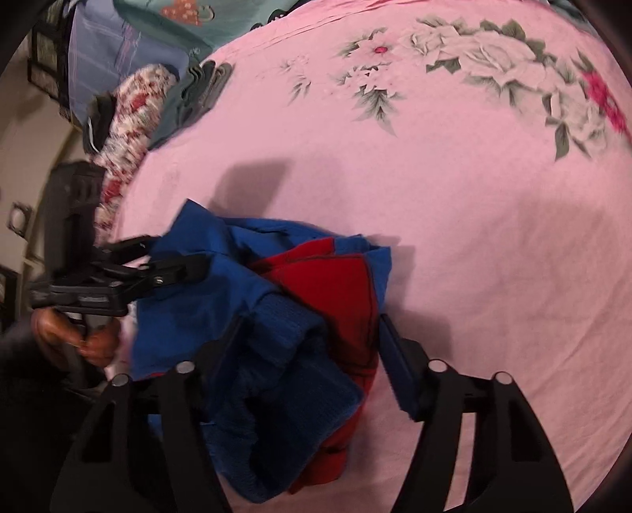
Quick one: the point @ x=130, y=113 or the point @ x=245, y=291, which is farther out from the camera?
The point @ x=130, y=113.
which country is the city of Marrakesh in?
Morocco
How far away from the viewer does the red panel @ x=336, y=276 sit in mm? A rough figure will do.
114 mm.
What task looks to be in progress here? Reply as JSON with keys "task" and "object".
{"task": "handling or folding a garment with grippers", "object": "blue and red garment"}
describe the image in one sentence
A wrist or gripper camera view of a blue and red garment bunched up on a pink floral sheet, with black gripper jaws around it and more fabric items at the upper left.
